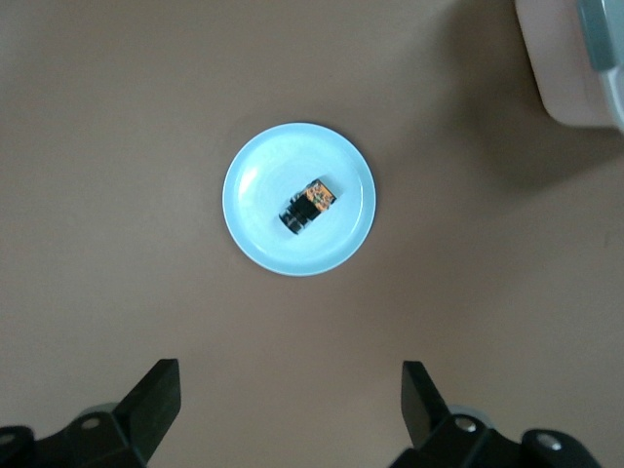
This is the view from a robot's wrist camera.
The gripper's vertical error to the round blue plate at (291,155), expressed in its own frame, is 14 centimetres up.
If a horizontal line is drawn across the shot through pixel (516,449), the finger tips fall above it.
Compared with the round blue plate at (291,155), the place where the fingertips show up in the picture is lower.
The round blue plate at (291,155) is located 33 centimetres from the end effector's fingertips.
